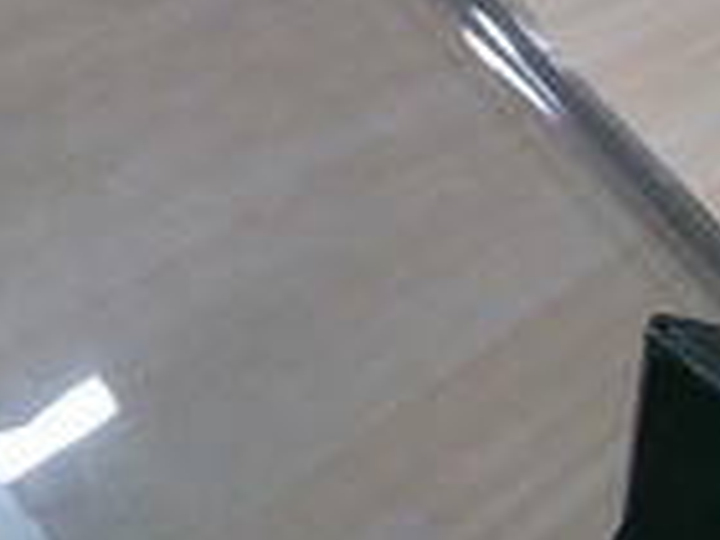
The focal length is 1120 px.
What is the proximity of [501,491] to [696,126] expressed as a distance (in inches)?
3.86

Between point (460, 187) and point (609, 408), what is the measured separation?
0.044 meters

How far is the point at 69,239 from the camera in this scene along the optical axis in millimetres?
161

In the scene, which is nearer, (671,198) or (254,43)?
(254,43)

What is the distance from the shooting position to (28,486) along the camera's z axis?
14.0 centimetres

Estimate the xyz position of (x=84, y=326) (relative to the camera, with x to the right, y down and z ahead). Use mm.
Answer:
(-39, 8, 155)

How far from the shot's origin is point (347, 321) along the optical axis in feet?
0.571

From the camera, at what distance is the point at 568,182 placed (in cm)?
20.8

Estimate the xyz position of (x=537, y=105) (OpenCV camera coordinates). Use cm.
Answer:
(3.1, -3.0, 21.5)

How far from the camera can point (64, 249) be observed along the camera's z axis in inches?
6.29

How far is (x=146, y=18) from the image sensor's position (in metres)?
0.189

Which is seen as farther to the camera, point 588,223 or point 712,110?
point 712,110

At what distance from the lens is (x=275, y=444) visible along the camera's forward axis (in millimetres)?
158

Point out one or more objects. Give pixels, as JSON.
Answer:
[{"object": "clear plastic rectangular tray", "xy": [522, 90]}]

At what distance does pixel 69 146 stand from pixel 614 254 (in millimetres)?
96

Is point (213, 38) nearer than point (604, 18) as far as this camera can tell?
Yes

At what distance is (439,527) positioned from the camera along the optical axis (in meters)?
0.162

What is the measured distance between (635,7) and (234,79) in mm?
98
